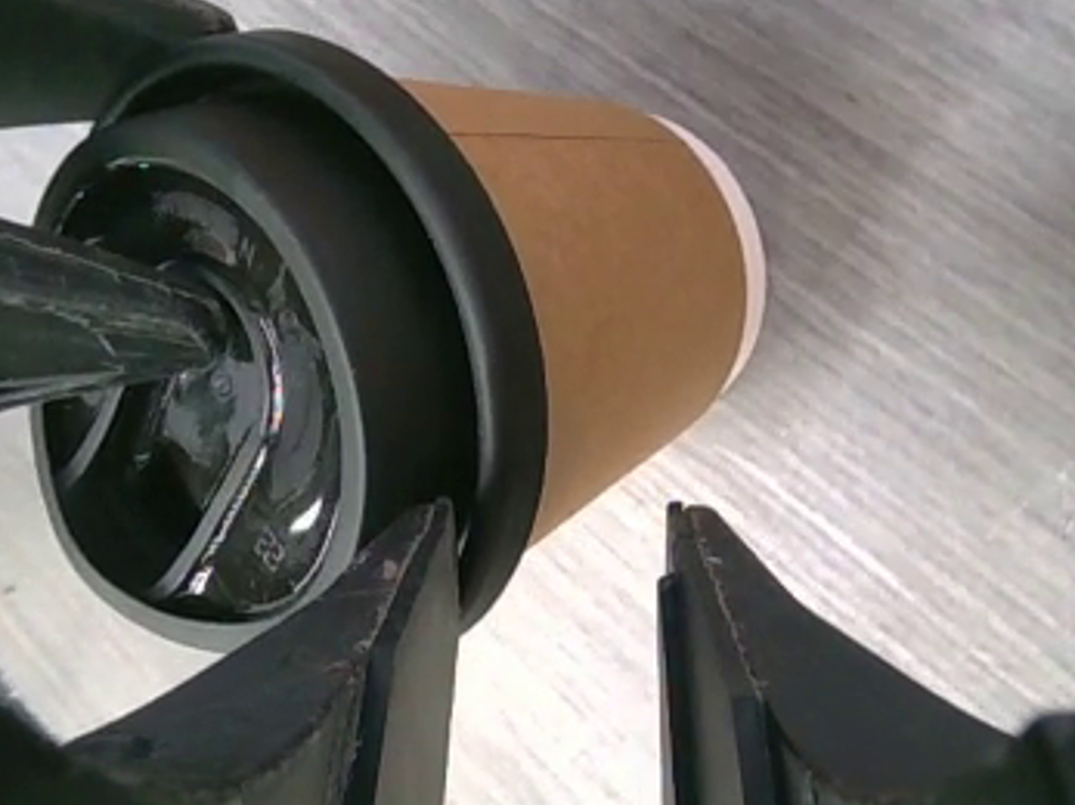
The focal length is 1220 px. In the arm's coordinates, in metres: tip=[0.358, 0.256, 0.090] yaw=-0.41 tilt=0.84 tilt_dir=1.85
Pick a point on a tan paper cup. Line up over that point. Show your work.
Tan paper cup: at (599, 295)
Spot straight below the gripper: (564, 532)
Error right in the image ≈ -0.007 m (measured in the arm's xy plane; from this camera angle, the point appears right of the landing spot)
Error up in the image ≈ 0.026 m
Image right, in the arm's axes = (cos(yaw), sin(yaw)) = (cos(-0.41), sin(-0.41)) = (0.917, -0.399)
Image up, in the arm's axes = (-sin(yaw), cos(yaw)) = (0.399, 0.917)
Move = error right × image right + error up × image up = -0.007 × (0.917, -0.399) + 0.026 × (0.399, 0.917) = (0.004, 0.027) m
New position = tip + move = (0.358, 0.256) + (0.004, 0.027) = (0.362, 0.283) m
Distance to move = √(0.004² + 0.027²) = 0.027 m
Lined up already (within 0.02 m)? 0.027 ≥ 0.02, so no
